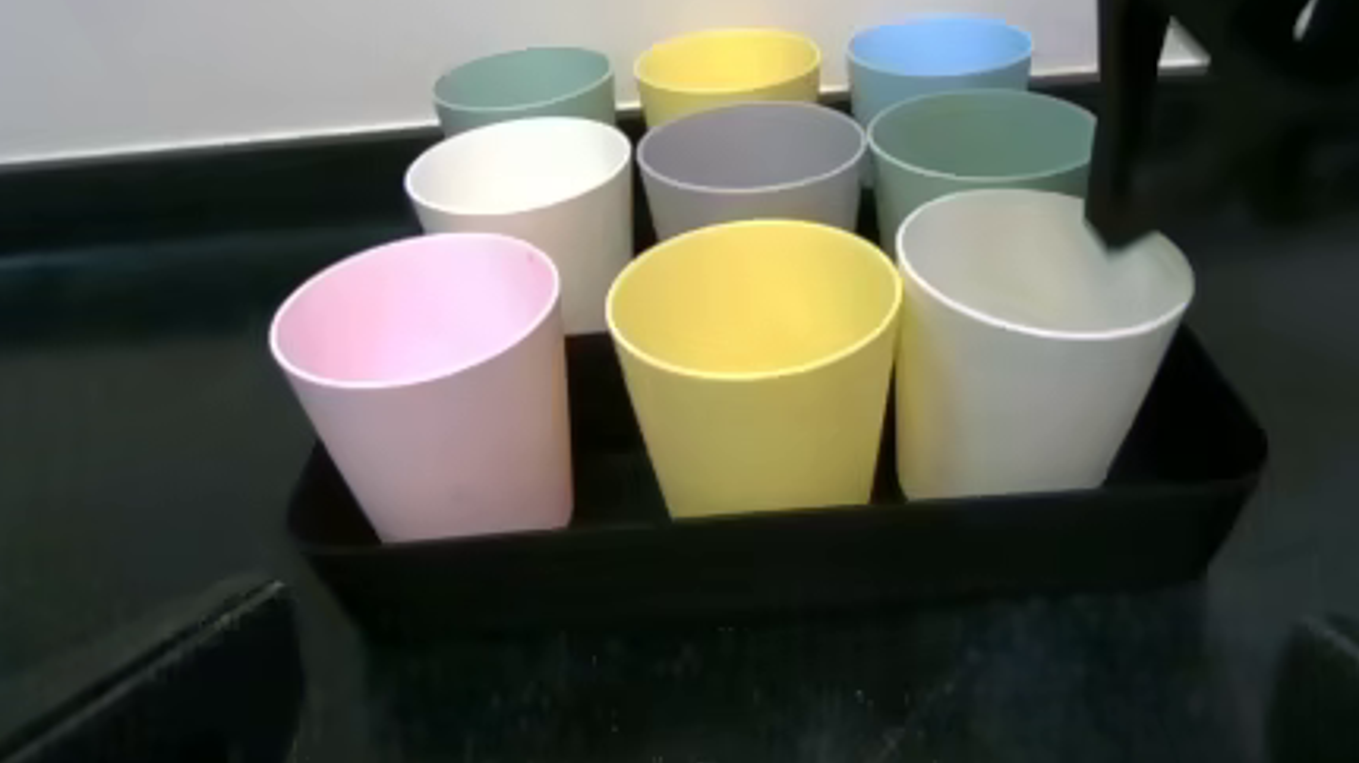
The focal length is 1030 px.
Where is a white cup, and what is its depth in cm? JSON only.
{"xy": [1038, 357], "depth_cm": 23.2}
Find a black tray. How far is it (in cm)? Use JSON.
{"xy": [632, 565], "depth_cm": 26.1}
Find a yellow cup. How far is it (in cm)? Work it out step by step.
Location: (758, 304)
Edge pixels: (748, 221), (770, 507)
Size in the image = √((770 - 748)² + (507 - 221)²) = 287 px
Actual size ≈ 7.8 cm
Distance from the camera = focal length × actual size / size in the image = 1030 × 7.8 / 287 = 28.0 cm
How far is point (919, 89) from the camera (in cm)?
38.2
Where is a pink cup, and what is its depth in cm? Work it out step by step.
Location: (420, 329)
Edge pixels: (411, 239), (430, 538)
Size in the image = √((430 - 411)² + (538 - 239)²) = 300 px
Actual size ≈ 8.0 cm
Distance from the camera = focal length × actual size / size in the image = 1030 × 8.0 / 300 = 27.5 cm
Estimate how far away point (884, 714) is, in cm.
25.2
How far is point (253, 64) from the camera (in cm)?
47.5
